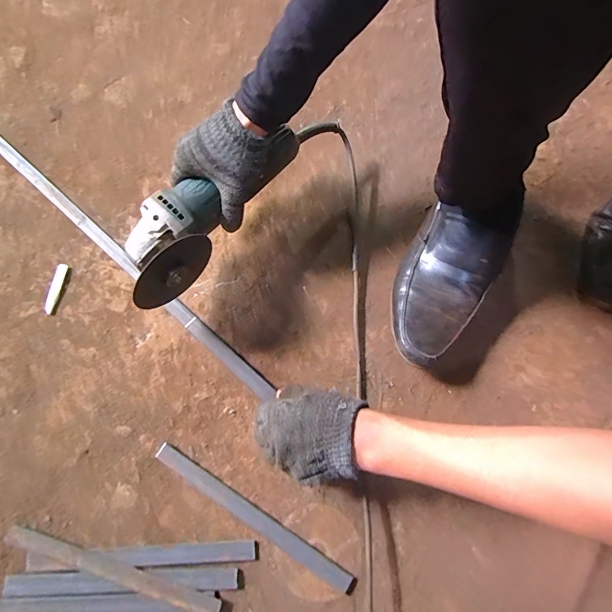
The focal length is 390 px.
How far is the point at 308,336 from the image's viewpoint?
19.20 inches

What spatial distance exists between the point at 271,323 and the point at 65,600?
36.7 cm

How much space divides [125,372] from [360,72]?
0.564m

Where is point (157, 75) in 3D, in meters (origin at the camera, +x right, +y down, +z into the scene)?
(-0.237, -0.368, 0.617)

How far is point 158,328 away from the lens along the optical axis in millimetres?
492

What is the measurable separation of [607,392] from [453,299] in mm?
214

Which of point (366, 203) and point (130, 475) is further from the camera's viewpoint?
point (366, 203)

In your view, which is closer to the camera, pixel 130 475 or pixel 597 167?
pixel 130 475

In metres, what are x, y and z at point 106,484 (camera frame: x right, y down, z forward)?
(-0.228, 0.204, 0.443)

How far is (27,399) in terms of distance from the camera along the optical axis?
47.0 centimetres

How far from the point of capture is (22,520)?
17.01 inches

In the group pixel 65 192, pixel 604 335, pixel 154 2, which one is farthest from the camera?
pixel 154 2

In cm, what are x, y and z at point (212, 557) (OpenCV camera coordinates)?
(-10.1, 27.2, 41.8)

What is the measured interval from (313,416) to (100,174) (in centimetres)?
47.2

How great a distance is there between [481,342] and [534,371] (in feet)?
0.223

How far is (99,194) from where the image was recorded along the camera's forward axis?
1.821 feet

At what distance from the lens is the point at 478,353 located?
0.473 metres

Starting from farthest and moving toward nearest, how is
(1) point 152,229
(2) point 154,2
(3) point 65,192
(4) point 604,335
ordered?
1. (2) point 154,2
2. (3) point 65,192
3. (4) point 604,335
4. (1) point 152,229

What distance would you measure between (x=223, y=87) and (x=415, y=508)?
0.647 m

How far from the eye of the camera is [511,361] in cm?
46.9

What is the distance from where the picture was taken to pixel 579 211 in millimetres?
518

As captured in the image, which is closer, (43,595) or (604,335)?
(43,595)

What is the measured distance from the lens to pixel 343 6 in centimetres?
35.4
